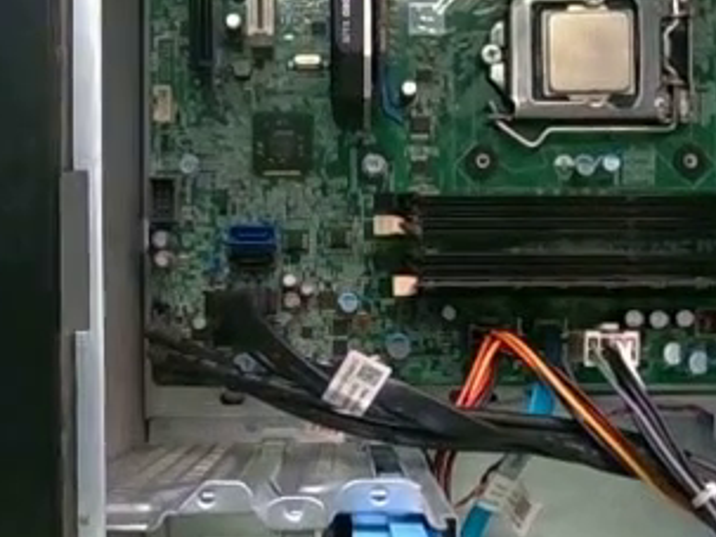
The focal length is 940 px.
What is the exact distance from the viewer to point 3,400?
176mm

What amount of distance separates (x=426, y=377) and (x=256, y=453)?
0.072 metres

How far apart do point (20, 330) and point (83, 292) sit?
0.56 inches

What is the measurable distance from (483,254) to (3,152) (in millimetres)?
188

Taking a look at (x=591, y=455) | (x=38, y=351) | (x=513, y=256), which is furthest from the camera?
(x=513, y=256)

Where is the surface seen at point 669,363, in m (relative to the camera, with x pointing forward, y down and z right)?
(0.330, 0.034, 0.110)

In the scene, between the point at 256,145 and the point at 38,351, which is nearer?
the point at 38,351

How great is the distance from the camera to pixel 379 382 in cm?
26.4

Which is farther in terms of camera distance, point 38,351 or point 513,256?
point 513,256

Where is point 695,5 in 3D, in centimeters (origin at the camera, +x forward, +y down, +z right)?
(34.4, -9.4, 12.1)

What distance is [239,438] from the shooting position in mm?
331

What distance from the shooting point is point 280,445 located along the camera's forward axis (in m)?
0.307

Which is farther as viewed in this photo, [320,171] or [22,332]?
[320,171]

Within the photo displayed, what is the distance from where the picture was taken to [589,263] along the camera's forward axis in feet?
1.082

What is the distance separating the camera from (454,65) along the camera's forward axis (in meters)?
0.341

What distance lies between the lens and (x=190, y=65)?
0.335 m

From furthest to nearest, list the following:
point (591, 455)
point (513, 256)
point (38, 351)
point (513, 256)
point (591, 455)
point (38, 351)

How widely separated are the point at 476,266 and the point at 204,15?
13.0 centimetres

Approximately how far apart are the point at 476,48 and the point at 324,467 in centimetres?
17.0

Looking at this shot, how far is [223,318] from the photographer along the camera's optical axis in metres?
0.322

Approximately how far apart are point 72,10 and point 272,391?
13.0 centimetres

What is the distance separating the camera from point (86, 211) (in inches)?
7.25

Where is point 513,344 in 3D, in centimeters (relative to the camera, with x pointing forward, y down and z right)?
(30.1, 2.5, 5.0)
